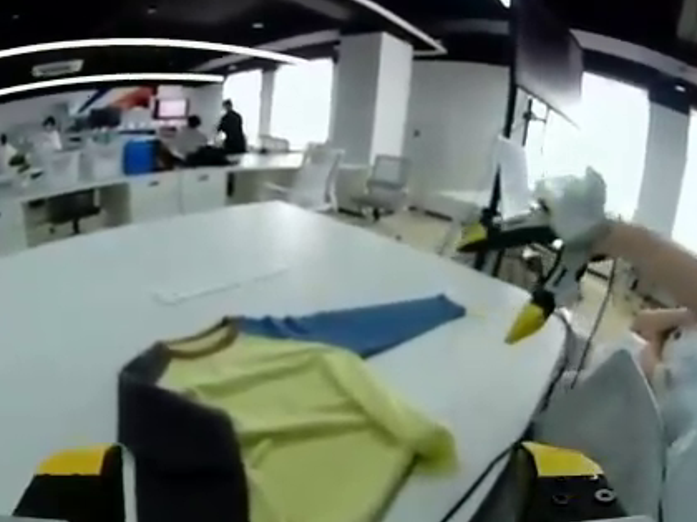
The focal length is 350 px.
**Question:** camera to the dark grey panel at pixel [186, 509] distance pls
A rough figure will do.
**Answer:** 0.2 m

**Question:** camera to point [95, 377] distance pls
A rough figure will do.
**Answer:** 0.4 m

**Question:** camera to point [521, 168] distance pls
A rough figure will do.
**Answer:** 1.0 m

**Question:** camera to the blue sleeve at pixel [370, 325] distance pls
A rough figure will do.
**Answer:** 0.6 m

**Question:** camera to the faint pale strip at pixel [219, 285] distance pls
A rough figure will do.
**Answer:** 0.7 m

